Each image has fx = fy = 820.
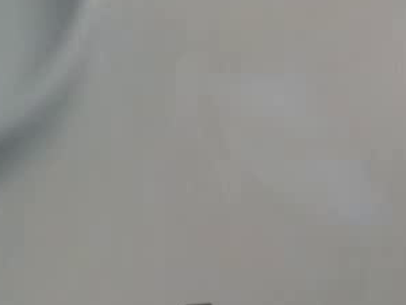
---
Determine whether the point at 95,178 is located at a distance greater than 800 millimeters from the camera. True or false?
false
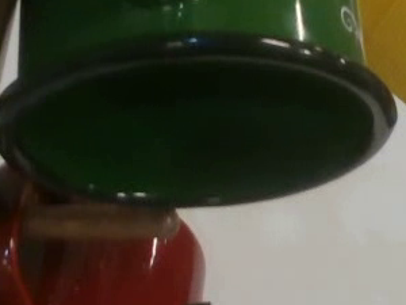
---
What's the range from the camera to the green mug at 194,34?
Approximately 148 millimeters.
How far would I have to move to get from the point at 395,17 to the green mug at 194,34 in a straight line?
Around 730 millimeters, point to point.
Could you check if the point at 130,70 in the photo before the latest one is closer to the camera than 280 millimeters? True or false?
false
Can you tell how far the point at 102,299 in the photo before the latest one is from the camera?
The depth is 344 millimeters.
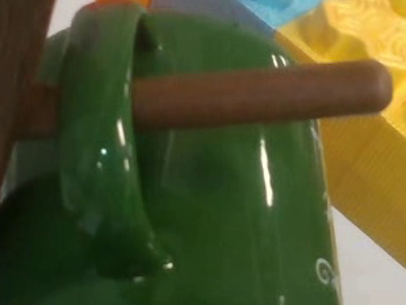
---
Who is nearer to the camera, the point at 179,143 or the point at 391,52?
That's the point at 179,143.
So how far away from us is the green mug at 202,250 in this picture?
About 154 millimeters from the camera.
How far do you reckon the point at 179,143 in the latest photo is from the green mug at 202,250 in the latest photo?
My estimate is 23 millimeters.
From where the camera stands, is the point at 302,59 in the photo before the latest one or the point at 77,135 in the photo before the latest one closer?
The point at 302,59 in the photo before the latest one is in front.
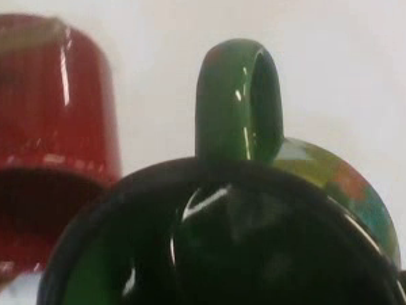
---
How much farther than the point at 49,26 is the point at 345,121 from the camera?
The point at 345,121 is farther by 233 millimeters.
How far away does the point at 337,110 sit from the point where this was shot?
548 millimeters or so.
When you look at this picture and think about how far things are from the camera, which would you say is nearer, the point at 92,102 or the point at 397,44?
Pretty sure it's the point at 92,102.
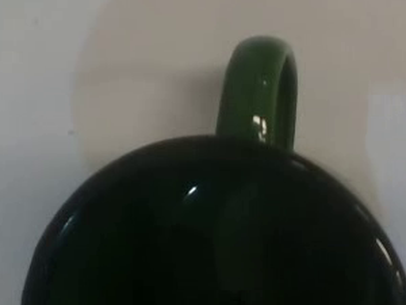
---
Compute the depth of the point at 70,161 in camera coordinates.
258 millimeters or so.
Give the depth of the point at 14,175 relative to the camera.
Somewhere near 263 millimeters.
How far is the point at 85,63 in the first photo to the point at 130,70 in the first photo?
Somewhere around 19 millimeters.
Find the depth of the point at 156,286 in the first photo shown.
I'd say 346 millimeters.
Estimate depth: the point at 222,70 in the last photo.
Maybe 247 millimeters.
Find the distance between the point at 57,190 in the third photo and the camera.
Roughly 161 millimeters.
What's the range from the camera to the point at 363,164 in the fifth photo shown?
Looks like 239 millimeters.
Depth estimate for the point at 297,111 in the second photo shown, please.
Roughly 207 millimeters from the viewpoint.
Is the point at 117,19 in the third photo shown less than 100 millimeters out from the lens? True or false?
false
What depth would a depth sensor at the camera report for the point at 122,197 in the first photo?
The point at 122,197 in the first photo sits about 351 millimeters away.
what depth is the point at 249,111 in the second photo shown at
Close to 214 millimeters.
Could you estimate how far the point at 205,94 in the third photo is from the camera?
Somewhere near 140 millimeters.
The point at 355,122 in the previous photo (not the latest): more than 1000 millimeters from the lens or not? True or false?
false
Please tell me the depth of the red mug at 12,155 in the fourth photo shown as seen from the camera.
Approximately 322 millimeters.
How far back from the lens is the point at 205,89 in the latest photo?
It's 248 millimeters away.
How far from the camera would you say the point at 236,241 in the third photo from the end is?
Estimated at 157 millimeters.
